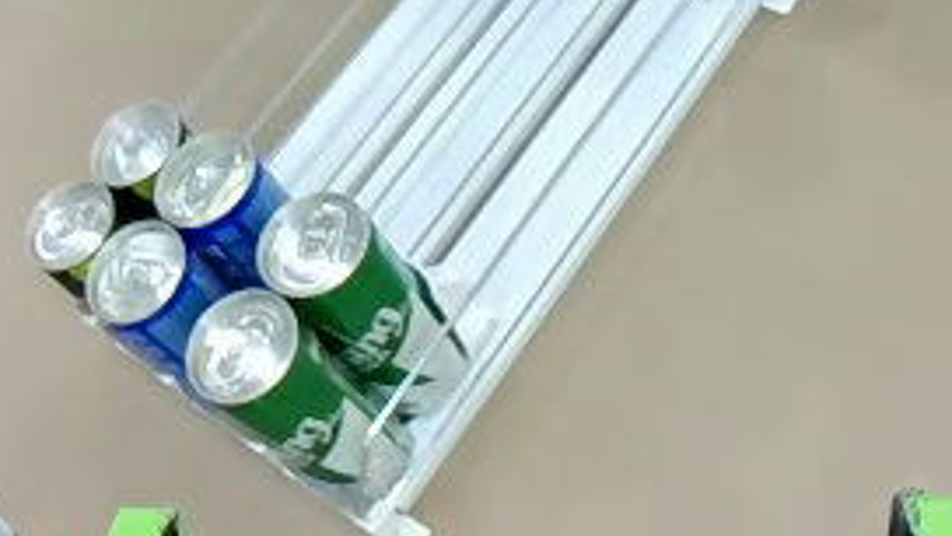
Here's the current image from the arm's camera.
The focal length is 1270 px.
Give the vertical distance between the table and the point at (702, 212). Roughly 0.0 centimetres
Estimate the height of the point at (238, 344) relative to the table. Roughly 14.5 centimetres
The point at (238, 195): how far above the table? Roughly 14.2 centimetres
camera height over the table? Roughly 55.4 centimetres
